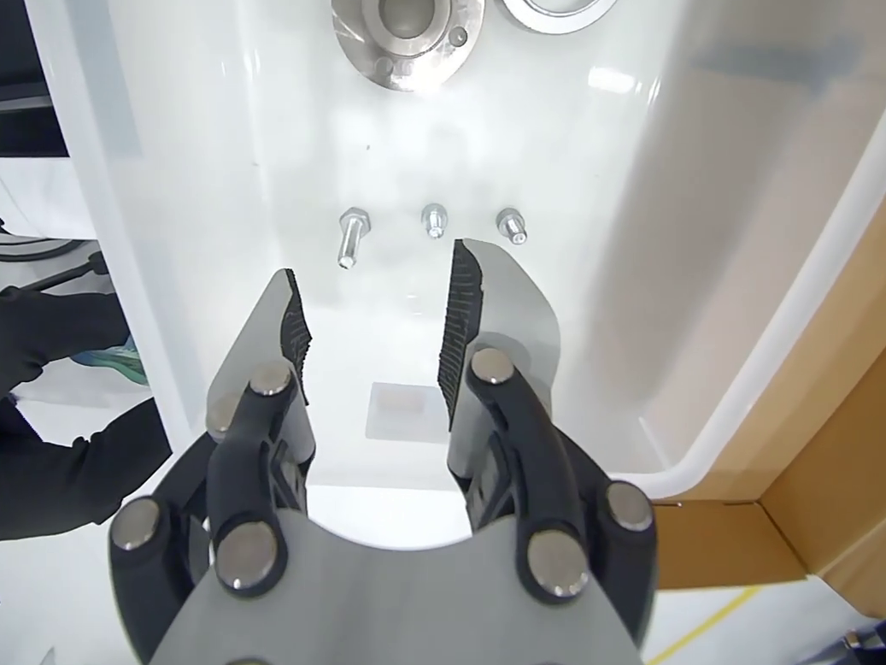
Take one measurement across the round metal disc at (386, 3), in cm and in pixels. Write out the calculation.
Physical size: about 5.5 cm
Opposite edges: (331, 3), (484, 3)
Apparent size = 484 - 331 = 153 px
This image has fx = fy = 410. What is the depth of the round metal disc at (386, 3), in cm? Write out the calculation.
Depth = focal length * physical size / apparent size = 410 * 5.5 / 153 = 14.7 cm
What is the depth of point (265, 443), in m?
0.07
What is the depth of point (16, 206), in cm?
56.2
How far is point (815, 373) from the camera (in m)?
0.25
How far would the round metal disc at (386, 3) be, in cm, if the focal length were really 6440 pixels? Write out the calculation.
Depth = focal length * physical size / apparent size = 6440 * 5.5 / 153 = 231.5 cm
